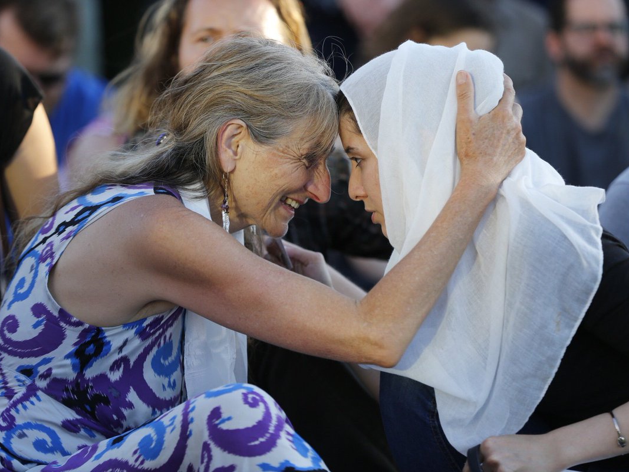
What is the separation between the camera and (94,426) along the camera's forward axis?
152 inches

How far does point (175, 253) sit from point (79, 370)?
0.41 metres

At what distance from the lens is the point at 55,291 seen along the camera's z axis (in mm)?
3818

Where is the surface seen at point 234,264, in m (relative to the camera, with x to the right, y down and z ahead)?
(-0.18, 0.06, 3.64)

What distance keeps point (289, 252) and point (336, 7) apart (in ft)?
23.7

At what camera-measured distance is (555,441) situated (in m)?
3.74

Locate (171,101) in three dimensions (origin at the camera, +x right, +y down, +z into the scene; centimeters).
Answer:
(-39, -37, 445)

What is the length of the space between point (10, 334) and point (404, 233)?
3.37 ft

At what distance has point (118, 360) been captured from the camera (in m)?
3.91

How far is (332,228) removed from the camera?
6.00m

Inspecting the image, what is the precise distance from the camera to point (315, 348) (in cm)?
369

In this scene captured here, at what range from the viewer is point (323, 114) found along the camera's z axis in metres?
4.20

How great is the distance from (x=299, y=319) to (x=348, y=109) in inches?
33.5

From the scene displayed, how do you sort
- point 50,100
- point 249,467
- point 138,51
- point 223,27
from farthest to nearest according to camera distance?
point 50,100, point 138,51, point 223,27, point 249,467

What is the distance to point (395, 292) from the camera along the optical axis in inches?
142

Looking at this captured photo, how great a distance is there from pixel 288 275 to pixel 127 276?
0.37 meters

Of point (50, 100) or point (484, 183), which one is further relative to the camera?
point (50, 100)

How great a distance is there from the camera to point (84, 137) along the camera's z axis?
7385 millimetres

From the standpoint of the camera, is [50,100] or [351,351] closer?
[351,351]

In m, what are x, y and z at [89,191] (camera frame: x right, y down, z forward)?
(-0.57, -0.11, 4.15)

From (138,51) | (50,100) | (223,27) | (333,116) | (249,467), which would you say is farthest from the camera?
(50,100)

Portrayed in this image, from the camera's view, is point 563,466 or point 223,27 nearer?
point 563,466

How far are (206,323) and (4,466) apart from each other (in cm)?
76
